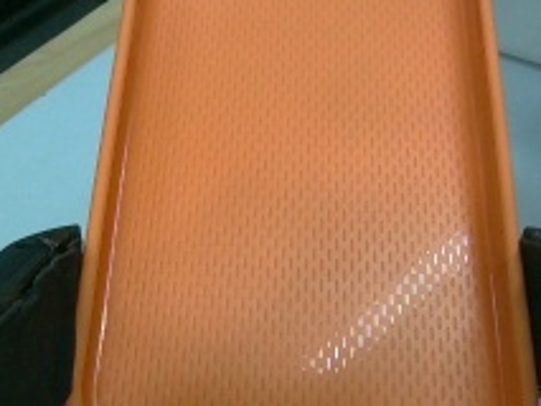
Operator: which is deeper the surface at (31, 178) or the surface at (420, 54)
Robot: surface at (31, 178)
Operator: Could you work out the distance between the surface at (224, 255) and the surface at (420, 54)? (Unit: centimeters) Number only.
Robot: 5.6
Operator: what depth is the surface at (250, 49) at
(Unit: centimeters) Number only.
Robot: 11.3
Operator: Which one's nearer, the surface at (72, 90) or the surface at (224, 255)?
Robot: surface at (224, 255)
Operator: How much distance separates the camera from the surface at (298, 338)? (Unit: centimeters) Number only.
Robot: 9.2
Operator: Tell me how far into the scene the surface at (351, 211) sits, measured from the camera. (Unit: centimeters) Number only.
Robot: 10.1
